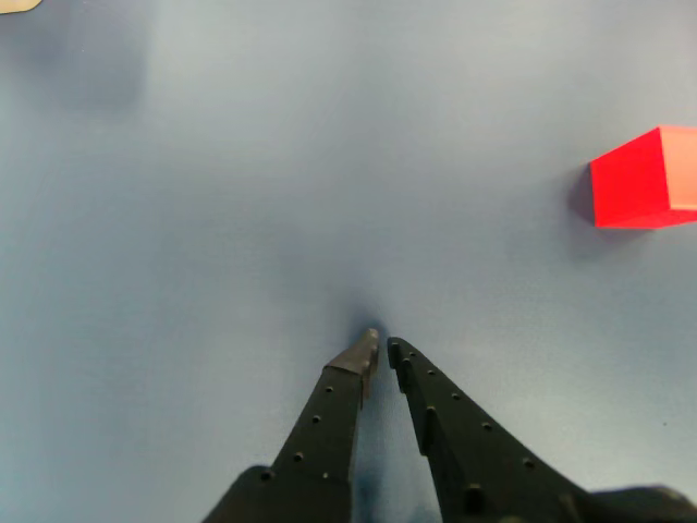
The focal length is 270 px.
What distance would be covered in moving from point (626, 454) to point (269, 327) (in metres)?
0.19

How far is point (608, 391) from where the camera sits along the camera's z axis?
129mm

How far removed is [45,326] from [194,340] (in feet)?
0.29

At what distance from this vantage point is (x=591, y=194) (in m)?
0.14

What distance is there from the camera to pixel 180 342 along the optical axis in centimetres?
14.2

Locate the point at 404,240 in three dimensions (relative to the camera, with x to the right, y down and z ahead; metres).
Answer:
(0.033, -0.011, 0.140)

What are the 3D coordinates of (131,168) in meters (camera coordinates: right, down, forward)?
(-0.119, -0.053, 0.151)

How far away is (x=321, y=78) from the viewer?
0.15 m

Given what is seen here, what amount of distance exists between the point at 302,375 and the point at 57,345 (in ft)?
0.45

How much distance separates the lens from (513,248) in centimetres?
13.7

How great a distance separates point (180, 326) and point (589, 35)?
0.28 meters

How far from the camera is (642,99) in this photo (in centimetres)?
14.0

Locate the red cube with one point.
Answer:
(644, 179)

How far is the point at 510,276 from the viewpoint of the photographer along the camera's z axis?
13.6cm

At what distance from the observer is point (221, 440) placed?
0.14 m
